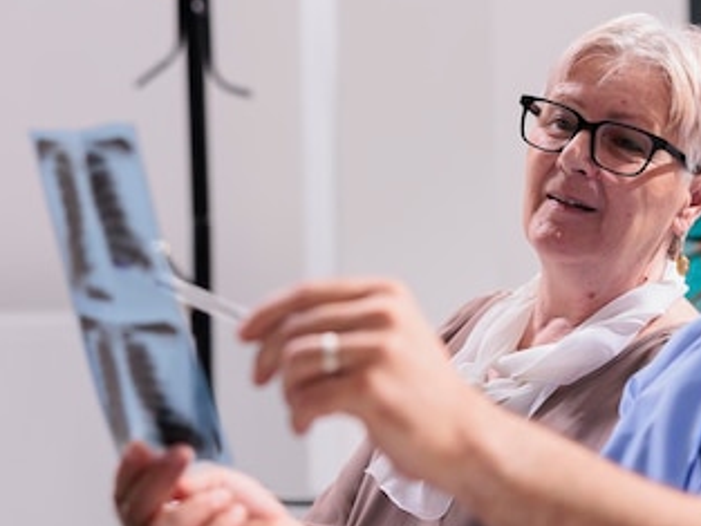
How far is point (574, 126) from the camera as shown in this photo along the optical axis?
1.87 m

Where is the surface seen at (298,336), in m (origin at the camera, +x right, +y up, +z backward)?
(-0.03, -0.04, -0.97)

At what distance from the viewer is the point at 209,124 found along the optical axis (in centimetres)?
479

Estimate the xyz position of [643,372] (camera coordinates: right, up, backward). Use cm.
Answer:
(25, -9, -153)

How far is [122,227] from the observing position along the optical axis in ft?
3.41

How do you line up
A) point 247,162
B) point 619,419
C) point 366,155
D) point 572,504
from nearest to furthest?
point 572,504 < point 619,419 < point 366,155 < point 247,162

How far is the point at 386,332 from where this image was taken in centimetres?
97

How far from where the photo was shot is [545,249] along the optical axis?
6.07 feet

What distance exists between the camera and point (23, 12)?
473 centimetres

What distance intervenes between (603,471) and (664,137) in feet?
2.94

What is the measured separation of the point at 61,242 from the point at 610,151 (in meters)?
0.93

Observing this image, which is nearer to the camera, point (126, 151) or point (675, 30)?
point (126, 151)

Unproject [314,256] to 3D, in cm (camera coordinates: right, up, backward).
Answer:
(-9, 2, -436)

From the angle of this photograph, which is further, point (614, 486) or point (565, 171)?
point (565, 171)

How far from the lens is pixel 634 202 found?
1847mm

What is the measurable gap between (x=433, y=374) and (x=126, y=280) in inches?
7.4

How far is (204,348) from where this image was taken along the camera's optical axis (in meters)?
3.90

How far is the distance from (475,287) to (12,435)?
1.36 m

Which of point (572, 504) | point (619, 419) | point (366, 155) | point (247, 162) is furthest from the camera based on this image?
point (247, 162)

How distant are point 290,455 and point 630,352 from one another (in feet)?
10.4

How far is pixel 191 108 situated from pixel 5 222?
97 cm

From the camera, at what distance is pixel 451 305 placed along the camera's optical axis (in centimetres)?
384
